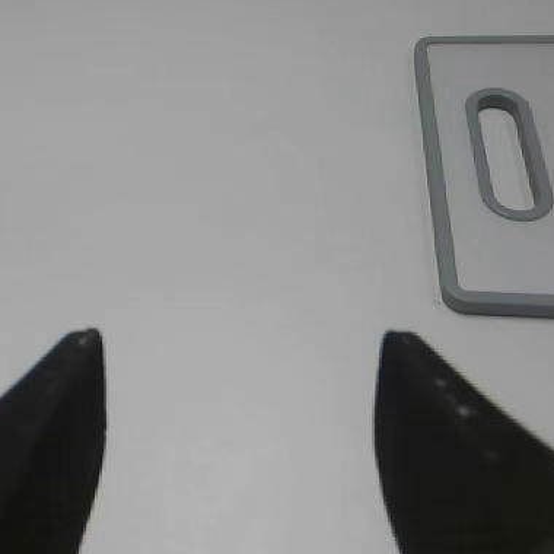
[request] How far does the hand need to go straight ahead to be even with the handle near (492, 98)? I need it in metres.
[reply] Looks like 0.369 m.
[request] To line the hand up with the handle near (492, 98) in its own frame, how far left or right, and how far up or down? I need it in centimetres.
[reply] It's 17.3 cm right and 3.5 cm down in the gripper's frame.
